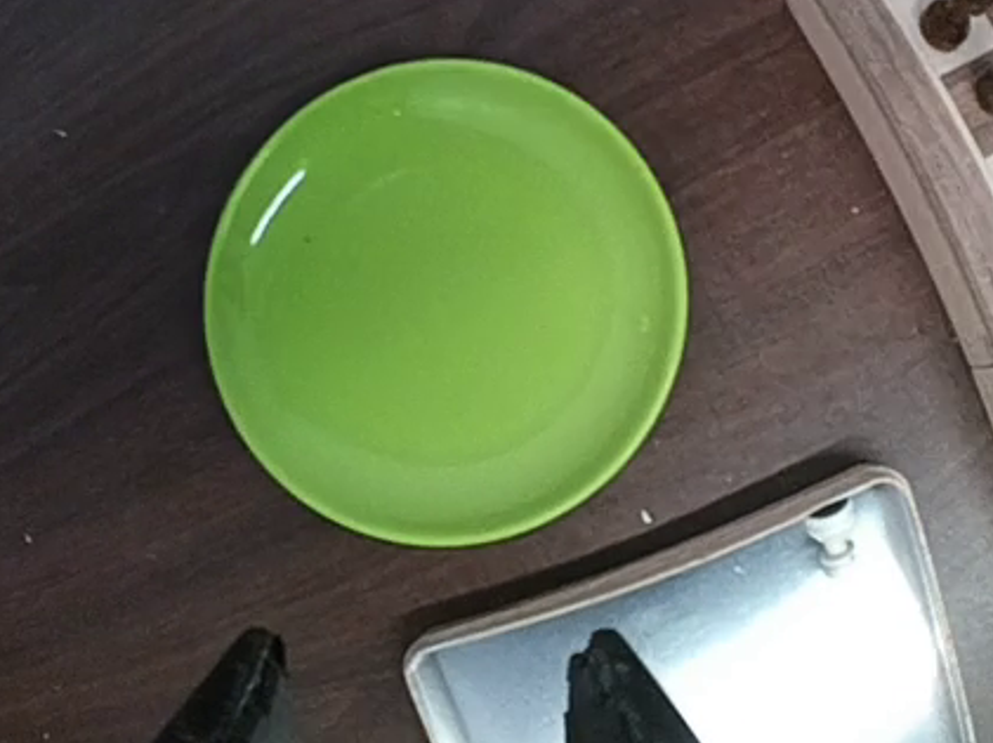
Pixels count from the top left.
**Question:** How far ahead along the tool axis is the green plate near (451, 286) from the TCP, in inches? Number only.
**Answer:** 6.4

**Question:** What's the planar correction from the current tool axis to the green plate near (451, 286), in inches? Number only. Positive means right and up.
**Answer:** 0.3, -1.0

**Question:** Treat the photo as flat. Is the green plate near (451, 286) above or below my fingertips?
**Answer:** above

